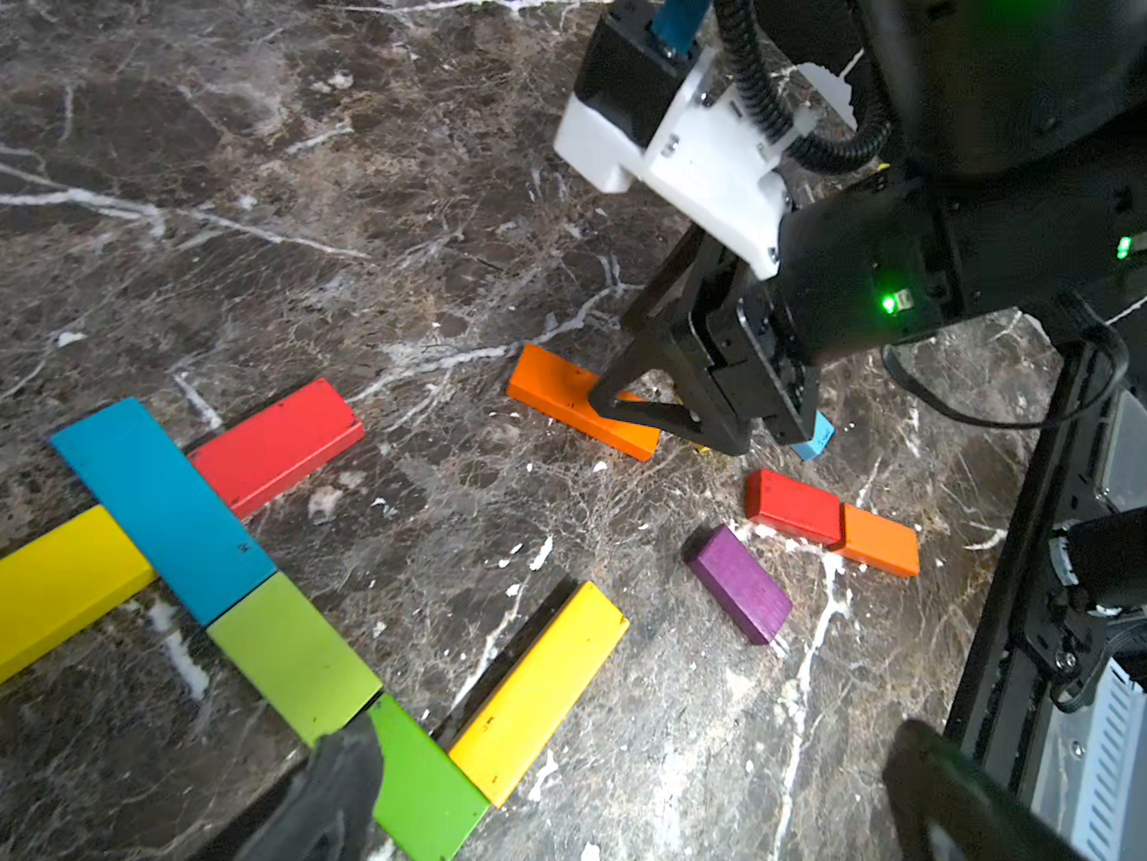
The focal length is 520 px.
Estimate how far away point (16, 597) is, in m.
0.177
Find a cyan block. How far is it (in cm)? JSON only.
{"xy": [160, 515], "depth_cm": 20.0}
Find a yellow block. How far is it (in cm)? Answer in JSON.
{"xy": [15, 610], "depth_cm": 17.5}
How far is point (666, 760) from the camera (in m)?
0.252
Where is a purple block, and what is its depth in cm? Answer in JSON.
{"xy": [741, 583], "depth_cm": 28.7}
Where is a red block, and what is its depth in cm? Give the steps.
Position in the image: (274, 445)
Edge pixels: (257, 413), (301, 480)
Apparent span = √((301 - 257)² + (480 - 413)²) = 80 px
Actual span ≈ 3.3 cm
Depth = focal length × actual span / apparent span = 520 × 3.3 / 80 = 21.4 cm
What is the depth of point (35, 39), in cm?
26.1
